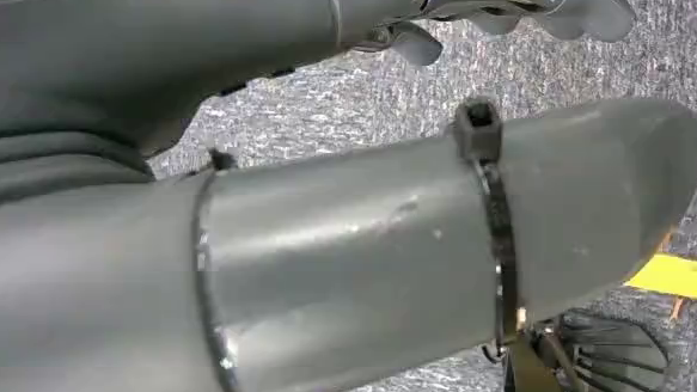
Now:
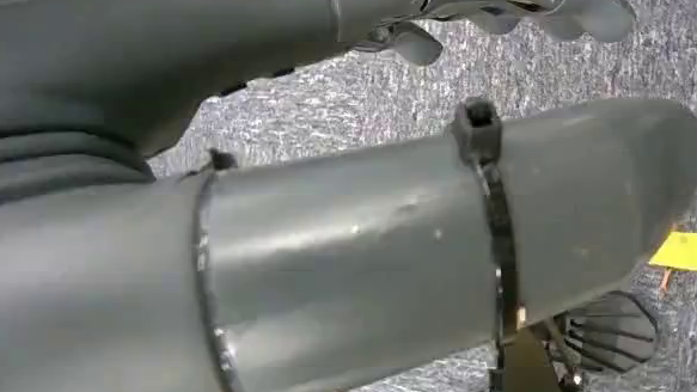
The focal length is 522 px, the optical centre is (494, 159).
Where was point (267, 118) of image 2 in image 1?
[272, 134]
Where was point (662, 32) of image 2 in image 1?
[677, 58]
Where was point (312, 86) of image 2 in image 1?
[319, 102]
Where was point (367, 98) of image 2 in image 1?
[375, 116]
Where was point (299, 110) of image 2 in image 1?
[305, 126]
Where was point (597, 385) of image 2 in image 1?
out of view
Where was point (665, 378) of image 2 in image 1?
out of view
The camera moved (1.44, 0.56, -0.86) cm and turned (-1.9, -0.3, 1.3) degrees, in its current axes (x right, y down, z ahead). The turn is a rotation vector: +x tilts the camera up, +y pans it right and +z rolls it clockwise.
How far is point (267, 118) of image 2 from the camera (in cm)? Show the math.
Match in image 1: (272, 134)
Lens distortion: small
Without the rotation = (272, 134) rotated by (1.9, 0.3, -1.3) degrees = (274, 122)
Disparity in x = 274 − 267 = 7 px, too small to triangulate
Depth by eye ≈ 84.0 cm
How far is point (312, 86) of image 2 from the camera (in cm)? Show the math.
Match in image 1: (319, 102)
Lens distortion: small
Without the rotation = (319, 102) rotated by (1.9, 0.3, -1.3) degrees = (320, 89)
Disparity in x = 320 − 312 = 8 px, too small to triangulate
Depth by eye ≈ 80.1 cm
